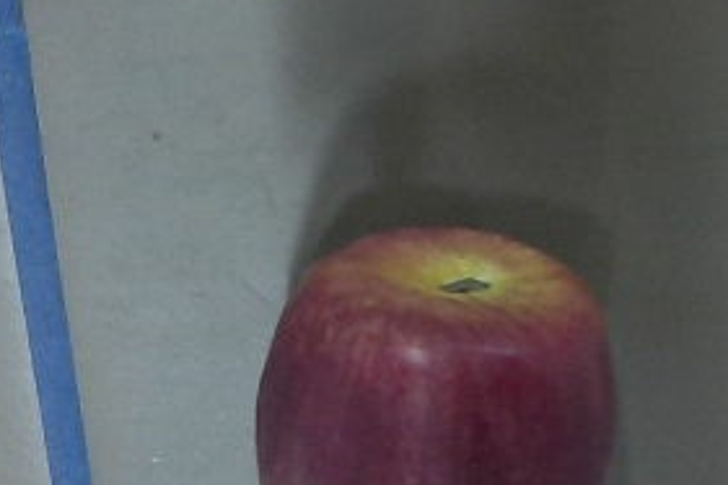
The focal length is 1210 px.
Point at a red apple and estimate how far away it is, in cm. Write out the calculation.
Location: (436, 382)
Opposite edges: (257, 424), (612, 424)
Size in pixels = 612 - 257 = 355 px
Real size ~ 7.3 cm
Distance = focal length * real size / size in pixels = 1210 * 7.3 / 355 = 24.9 cm
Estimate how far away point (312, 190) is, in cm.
28.3
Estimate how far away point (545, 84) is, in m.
0.277
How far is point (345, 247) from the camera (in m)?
0.270
